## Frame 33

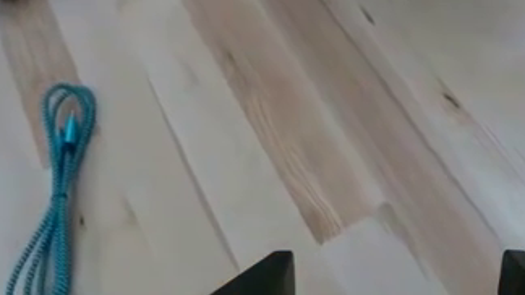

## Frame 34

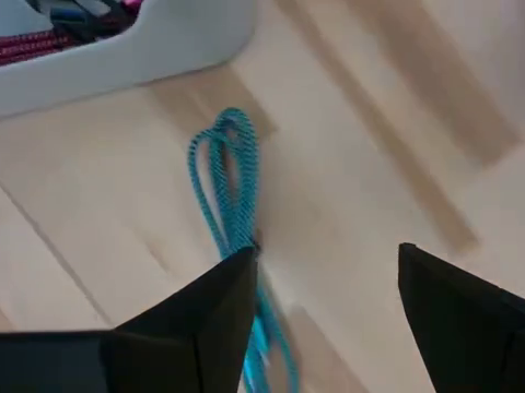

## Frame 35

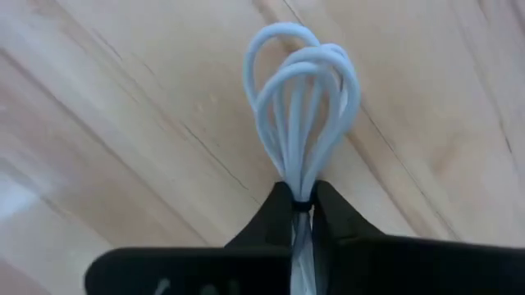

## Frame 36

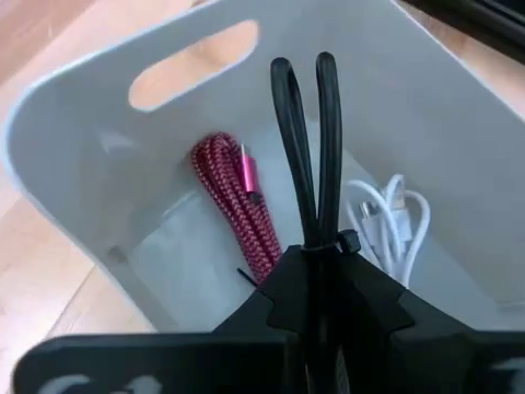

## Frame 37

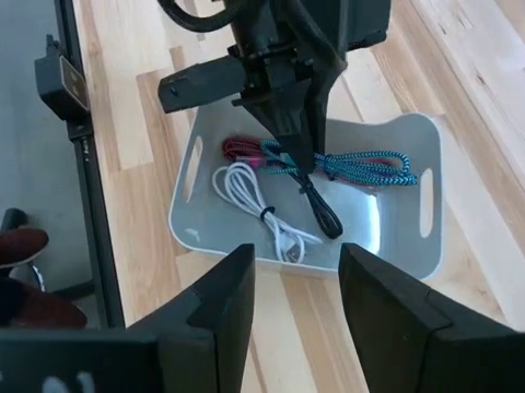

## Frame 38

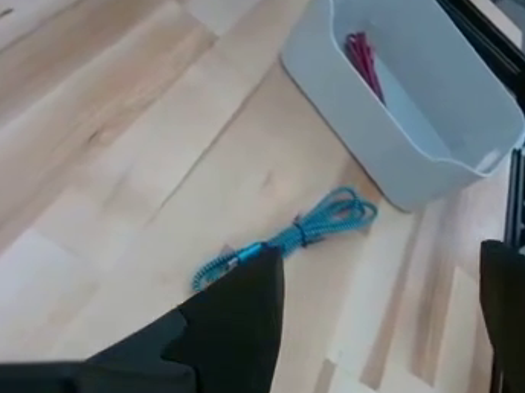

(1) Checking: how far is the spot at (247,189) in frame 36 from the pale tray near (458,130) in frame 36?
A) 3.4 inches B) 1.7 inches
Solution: A
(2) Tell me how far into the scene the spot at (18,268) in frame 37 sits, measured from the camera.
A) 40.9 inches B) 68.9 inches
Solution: A
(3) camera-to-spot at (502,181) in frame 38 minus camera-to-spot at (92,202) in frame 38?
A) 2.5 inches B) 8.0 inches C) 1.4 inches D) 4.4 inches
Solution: B
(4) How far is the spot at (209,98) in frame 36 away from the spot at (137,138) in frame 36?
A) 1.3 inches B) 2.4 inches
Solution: A
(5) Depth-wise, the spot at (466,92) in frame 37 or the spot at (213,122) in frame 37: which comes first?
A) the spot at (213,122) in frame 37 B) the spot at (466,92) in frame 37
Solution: A
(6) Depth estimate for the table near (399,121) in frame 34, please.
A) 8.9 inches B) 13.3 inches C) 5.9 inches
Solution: C
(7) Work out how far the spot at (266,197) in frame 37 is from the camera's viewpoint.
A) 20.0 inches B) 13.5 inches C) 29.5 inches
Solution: B
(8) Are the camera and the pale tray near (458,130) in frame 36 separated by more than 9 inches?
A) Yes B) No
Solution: B
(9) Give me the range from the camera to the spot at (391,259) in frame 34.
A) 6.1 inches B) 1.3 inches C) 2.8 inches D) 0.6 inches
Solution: A
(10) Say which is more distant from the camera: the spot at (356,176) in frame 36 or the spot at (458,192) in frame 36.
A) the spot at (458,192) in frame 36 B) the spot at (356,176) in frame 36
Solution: B
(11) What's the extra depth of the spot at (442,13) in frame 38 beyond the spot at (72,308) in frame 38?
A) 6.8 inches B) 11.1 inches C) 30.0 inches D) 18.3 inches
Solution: A
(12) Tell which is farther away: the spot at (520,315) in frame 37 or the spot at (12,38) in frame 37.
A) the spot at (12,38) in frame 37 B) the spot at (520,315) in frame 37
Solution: A
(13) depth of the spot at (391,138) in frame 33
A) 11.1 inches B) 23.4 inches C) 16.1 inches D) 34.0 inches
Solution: A
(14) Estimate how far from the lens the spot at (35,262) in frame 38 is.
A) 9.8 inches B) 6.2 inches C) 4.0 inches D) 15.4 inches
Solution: A
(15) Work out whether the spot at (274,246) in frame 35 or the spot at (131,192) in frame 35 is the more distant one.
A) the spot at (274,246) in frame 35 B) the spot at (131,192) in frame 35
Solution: B
